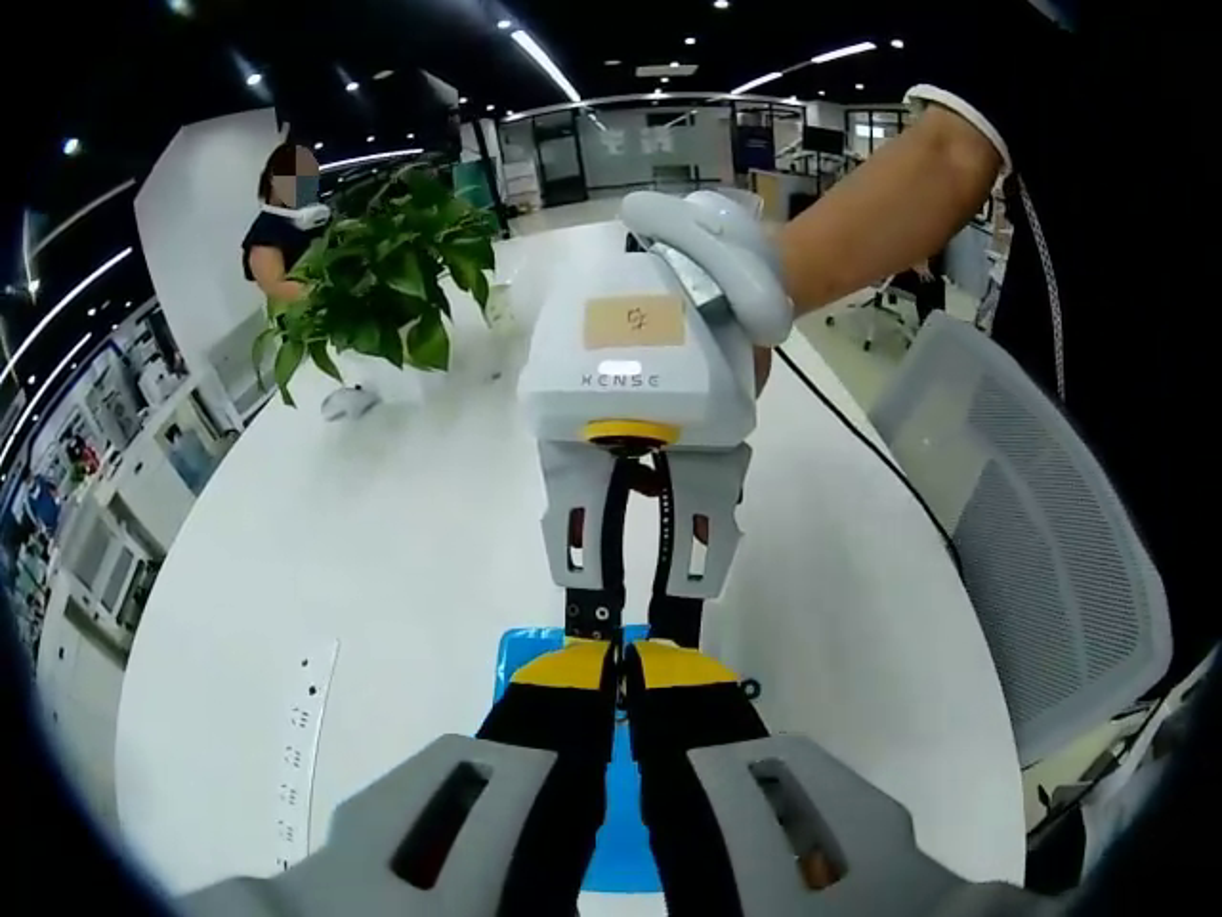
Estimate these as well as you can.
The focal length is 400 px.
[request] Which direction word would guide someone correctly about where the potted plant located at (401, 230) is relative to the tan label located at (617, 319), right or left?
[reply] Left
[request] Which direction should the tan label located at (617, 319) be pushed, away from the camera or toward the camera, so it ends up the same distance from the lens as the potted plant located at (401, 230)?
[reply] Away from the camera
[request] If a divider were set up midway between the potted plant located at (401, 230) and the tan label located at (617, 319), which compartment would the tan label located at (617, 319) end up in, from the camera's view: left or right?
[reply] Right
